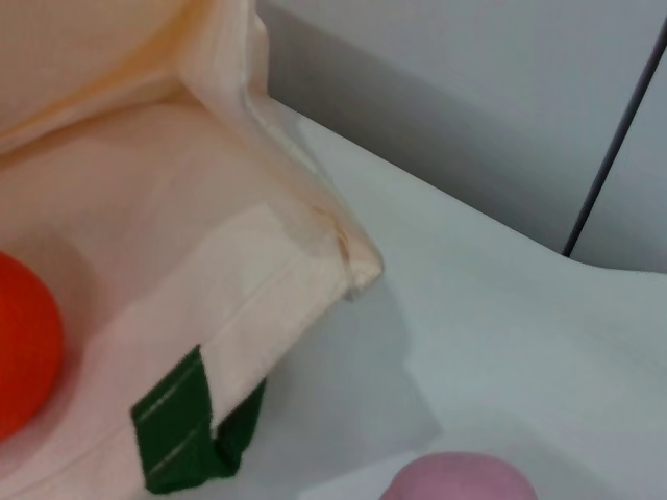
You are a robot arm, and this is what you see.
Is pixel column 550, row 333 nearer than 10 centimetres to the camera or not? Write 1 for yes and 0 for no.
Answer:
0
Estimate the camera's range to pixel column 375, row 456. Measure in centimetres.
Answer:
24.8 centimetres
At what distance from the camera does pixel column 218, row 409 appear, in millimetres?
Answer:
206 millimetres
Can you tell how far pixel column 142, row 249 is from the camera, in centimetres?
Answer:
28.1 centimetres
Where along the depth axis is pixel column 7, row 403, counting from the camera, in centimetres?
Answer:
23.8 centimetres
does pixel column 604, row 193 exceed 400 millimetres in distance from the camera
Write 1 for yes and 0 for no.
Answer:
0
